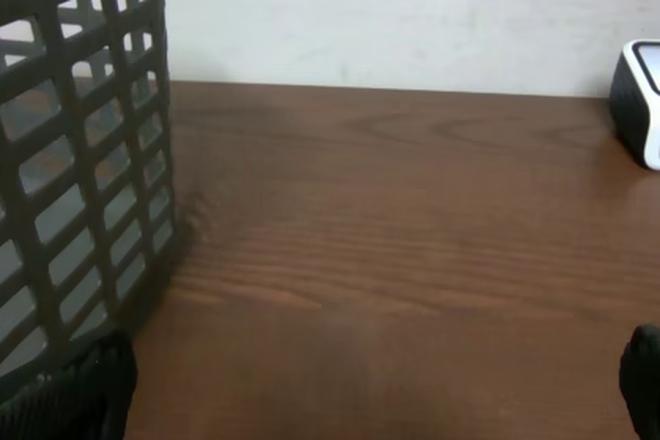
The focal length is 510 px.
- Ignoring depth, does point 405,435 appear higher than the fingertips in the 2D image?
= no
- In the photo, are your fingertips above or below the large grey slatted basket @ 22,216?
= below
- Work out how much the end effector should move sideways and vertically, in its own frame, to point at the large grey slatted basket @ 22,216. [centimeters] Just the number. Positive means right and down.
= -12.9, 2.5
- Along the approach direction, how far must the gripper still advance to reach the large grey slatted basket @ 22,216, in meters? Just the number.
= 0.089
